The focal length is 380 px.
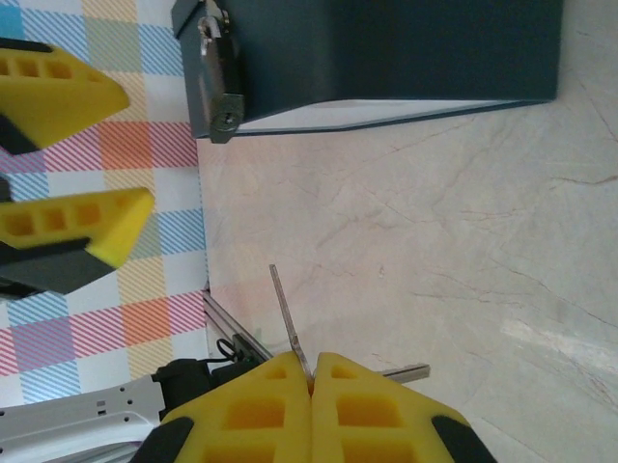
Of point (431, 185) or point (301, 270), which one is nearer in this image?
point (431, 185)

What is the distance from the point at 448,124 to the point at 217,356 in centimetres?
68.4

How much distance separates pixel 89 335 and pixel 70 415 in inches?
14.22

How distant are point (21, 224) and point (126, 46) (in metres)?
0.665

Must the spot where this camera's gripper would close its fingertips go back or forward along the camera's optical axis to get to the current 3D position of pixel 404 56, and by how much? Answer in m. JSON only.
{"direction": "forward", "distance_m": 0.027}

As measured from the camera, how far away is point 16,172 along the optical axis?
62.6 centimetres

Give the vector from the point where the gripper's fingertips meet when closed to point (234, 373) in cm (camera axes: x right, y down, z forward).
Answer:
(-9.8, 15.8, 42.4)

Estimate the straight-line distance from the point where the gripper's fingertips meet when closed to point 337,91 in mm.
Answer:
80

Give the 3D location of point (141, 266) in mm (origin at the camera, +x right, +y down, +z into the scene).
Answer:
(-323, 67, 748)

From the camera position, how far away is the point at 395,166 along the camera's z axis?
26.2 centimetres

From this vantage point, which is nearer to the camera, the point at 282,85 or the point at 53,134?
the point at 282,85

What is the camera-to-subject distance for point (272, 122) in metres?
0.168

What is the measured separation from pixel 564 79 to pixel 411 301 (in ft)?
0.515

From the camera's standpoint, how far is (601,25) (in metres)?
0.151

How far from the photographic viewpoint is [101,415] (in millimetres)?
408

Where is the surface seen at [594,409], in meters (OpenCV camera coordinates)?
(0.131, 0.080, 0.171)

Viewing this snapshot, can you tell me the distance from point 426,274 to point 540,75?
0.132 m

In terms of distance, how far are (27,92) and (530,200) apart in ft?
0.802

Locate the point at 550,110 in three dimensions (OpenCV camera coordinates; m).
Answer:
(0.112, -0.055, 0.170)

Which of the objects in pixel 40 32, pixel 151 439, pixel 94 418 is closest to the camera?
pixel 151 439

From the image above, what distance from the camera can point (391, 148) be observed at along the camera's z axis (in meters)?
0.262

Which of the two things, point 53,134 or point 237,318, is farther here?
point 237,318

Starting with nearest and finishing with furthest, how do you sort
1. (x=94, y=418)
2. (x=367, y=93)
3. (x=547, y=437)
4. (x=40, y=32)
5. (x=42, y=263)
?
(x=367, y=93) → (x=42, y=263) → (x=547, y=437) → (x=94, y=418) → (x=40, y=32)

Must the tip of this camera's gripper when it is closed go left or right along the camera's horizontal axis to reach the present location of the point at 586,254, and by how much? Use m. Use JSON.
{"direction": "right", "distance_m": 0.122}

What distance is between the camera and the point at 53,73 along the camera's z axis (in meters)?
0.183

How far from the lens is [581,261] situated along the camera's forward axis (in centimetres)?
16.7

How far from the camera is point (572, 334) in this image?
6.87 inches
